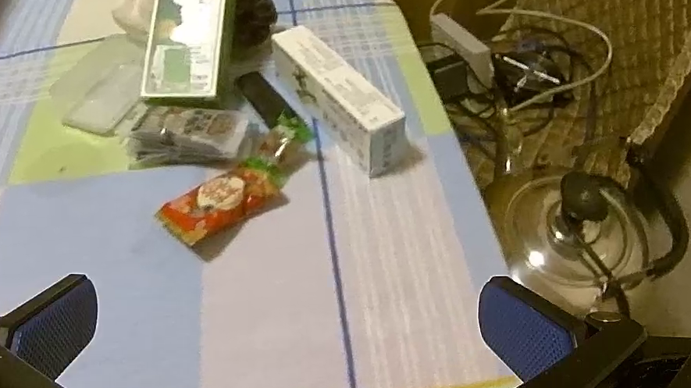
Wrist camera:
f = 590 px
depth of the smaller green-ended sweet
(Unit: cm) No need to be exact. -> 37
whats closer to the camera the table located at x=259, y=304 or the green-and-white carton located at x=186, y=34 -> table
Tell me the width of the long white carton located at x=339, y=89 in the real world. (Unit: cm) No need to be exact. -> 4
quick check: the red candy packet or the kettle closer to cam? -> red candy packet
